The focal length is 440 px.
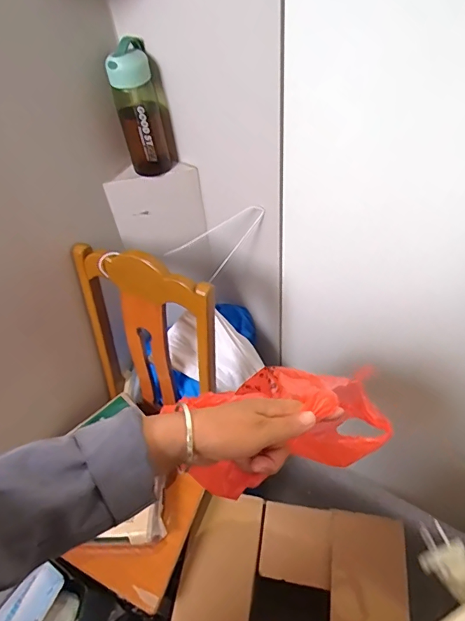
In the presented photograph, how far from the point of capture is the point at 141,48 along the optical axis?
25.17 inches

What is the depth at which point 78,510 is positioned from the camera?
0.348 m

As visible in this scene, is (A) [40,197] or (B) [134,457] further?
(A) [40,197]

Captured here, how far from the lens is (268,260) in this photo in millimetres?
843

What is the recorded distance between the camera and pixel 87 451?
353 millimetres

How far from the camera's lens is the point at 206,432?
38.6cm

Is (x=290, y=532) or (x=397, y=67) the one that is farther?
(x=290, y=532)

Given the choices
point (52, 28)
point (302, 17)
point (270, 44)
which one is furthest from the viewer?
point (270, 44)

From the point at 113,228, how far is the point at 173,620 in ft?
2.575

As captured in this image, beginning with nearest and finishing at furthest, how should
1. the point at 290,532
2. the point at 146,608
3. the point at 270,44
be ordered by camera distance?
the point at 270,44 < the point at 146,608 < the point at 290,532

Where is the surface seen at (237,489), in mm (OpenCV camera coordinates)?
(5, 179, 446)

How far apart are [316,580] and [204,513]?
272 mm

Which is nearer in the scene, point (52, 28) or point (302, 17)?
point (302, 17)

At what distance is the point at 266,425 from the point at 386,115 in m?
0.512

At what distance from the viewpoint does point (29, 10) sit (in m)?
0.533

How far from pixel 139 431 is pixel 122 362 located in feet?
2.259

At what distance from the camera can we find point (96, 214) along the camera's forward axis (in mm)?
829

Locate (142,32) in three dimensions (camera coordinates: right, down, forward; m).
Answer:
(-0.129, -0.398, 0.637)

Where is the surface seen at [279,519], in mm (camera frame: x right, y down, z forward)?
(107, 472, 1009)

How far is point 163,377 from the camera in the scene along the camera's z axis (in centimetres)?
89.2

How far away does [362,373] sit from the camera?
1.050 m

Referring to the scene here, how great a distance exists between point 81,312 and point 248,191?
1.394 feet

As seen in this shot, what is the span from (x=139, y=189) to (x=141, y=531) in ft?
2.172
